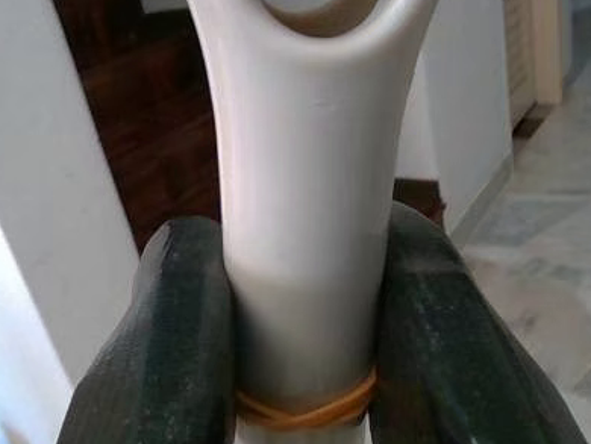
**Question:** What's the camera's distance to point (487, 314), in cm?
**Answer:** Roughly 7.0 centimetres from the viewpoint.

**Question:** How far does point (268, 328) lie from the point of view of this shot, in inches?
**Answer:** Roughly 2.9 inches from the viewpoint.

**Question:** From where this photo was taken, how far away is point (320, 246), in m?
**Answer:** Around 0.068 metres.

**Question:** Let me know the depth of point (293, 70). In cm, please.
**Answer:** About 6.0 centimetres.

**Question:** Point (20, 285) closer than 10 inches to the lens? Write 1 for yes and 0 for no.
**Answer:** 0

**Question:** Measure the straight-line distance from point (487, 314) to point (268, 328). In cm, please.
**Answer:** Just about 2.5 centimetres.

